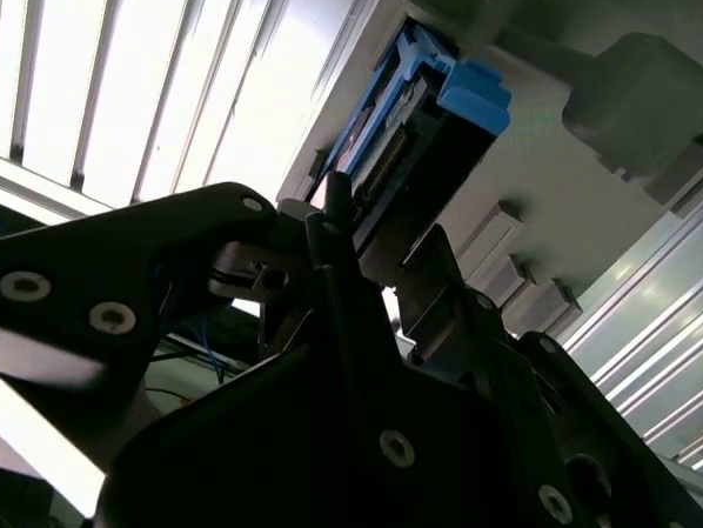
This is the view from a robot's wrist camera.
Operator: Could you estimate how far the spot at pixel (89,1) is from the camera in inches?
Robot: 9.6 inches
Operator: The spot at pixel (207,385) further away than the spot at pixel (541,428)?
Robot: Yes
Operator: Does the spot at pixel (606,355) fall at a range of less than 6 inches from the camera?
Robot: No
